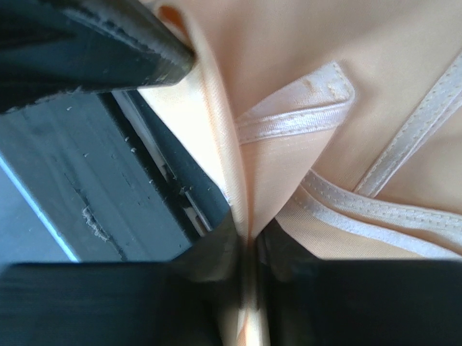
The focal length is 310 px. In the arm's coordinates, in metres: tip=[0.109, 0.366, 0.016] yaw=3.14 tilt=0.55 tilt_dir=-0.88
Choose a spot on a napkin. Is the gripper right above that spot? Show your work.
Napkin: pixel (250, 238)
Going straight down, the gripper lands at: (256, 199)
Offset right in the image ≈ 0.014 m
Offset up in the image ≈ 0.012 m (as if seen from straight overhead; perspective puts the point's pixel below the landing spot)
Image right, in the arm's axes = (cos(yaw), sin(yaw)) = (cos(3.14), sin(3.14)) = (-1.000, 0.002)
Image up, in the arm's axes = (-sin(yaw), cos(yaw)) = (-0.002, -1.000)
Move = offset right * image right + offset up * image up = 0.014 * (-1.000, 0.002) + 0.012 * (-0.002, -1.000) = (-0.014, -0.012) m
Target = tip + move = (0.109, 0.366) + (-0.014, -0.012) = (0.095, 0.354) m
Distance to move = sqrt((-0.014)^2 + (-0.012)^2) = 0.018 m
Lined up (within 0.02 m)? 0.018 < 0.02, so yes
